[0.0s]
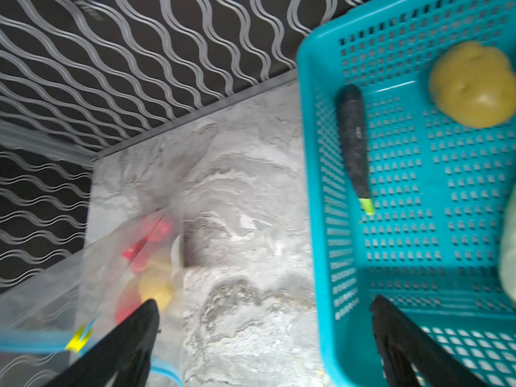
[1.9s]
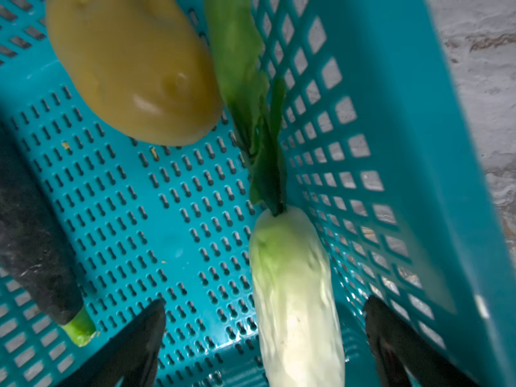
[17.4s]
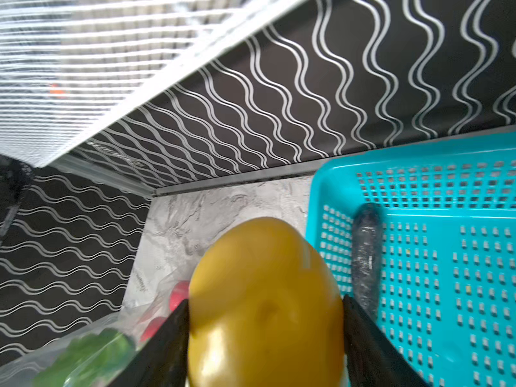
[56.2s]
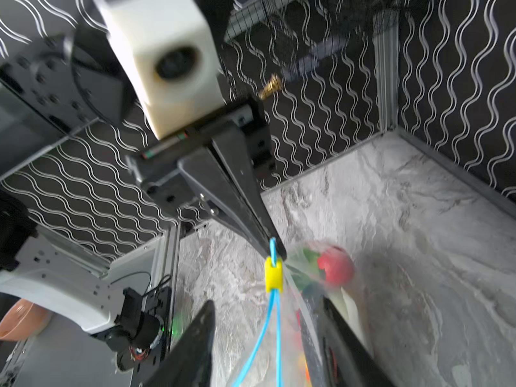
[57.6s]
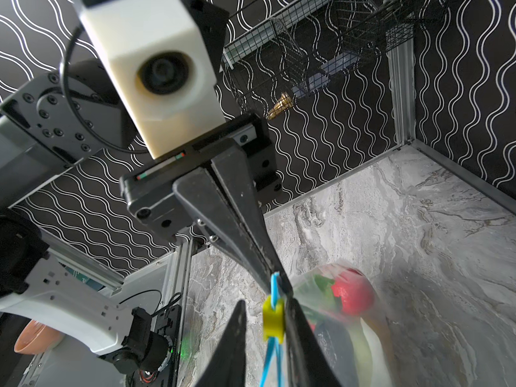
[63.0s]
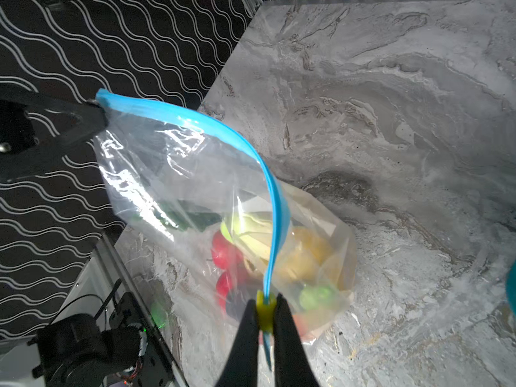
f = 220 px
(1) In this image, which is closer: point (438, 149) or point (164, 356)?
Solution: point (438, 149)
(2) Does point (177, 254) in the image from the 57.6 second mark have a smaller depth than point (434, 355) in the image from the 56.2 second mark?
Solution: no
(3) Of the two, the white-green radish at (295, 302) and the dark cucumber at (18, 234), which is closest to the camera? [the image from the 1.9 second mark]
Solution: the white-green radish
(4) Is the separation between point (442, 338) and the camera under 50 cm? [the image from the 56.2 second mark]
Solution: yes
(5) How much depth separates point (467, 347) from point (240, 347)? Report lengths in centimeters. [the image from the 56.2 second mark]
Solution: ~13.1 cm
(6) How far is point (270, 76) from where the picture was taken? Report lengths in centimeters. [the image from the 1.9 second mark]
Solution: ~10.4 cm
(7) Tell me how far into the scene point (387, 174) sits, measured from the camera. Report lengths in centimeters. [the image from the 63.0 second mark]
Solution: ~29.6 cm
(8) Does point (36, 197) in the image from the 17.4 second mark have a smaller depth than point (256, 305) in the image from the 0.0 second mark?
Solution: no
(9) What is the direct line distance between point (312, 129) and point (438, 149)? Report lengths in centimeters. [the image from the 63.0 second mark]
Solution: ~18.2 cm
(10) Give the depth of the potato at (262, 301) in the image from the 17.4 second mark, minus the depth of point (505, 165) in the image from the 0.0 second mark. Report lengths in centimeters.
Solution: -15.5 cm
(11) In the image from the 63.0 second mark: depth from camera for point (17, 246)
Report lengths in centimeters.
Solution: ~48.5 cm
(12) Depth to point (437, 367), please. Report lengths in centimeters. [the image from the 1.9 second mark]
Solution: ~6.0 cm
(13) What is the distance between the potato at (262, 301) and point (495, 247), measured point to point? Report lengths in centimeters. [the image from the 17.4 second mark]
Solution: ~29.7 cm
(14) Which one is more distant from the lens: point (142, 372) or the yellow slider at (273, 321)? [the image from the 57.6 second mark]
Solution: point (142, 372)
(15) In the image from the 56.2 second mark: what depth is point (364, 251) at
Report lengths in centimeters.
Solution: ~43.1 cm
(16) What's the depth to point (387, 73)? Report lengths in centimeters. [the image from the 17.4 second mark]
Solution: ~23.8 cm
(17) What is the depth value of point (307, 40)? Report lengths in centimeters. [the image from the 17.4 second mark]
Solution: ~22.4 cm
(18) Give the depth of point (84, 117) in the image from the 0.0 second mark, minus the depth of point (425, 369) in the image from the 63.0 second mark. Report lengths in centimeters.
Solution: 28.8 cm
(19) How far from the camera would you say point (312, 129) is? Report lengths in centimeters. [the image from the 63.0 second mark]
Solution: ~37.6 cm
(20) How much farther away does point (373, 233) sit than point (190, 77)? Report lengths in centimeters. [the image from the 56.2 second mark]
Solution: ~34.2 cm
